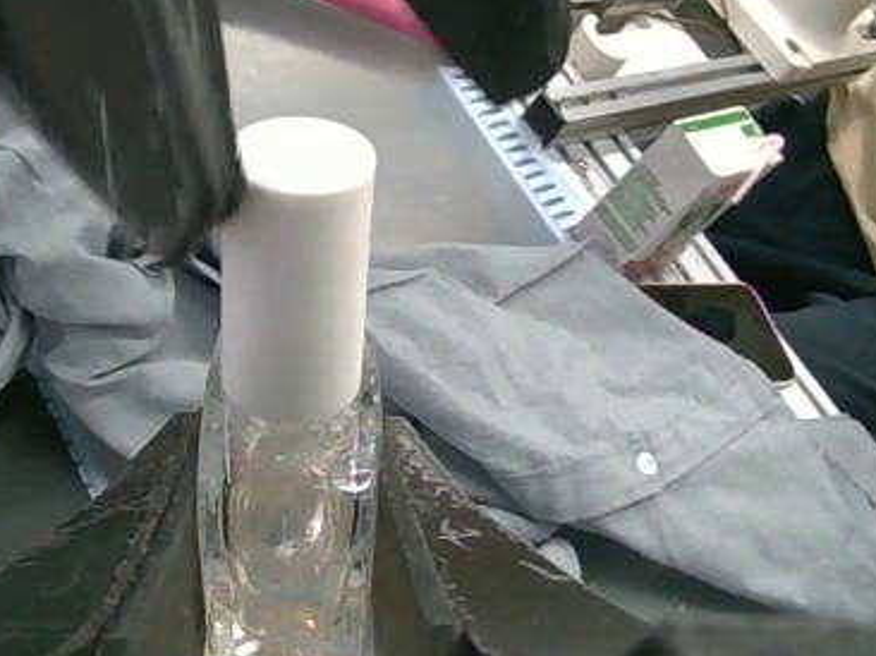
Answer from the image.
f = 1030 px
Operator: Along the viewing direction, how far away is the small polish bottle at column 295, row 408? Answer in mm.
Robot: 112
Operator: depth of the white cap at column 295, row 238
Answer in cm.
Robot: 10
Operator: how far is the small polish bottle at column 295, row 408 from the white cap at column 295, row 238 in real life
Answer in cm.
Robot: 2
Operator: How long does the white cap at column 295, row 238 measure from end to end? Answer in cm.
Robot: 3
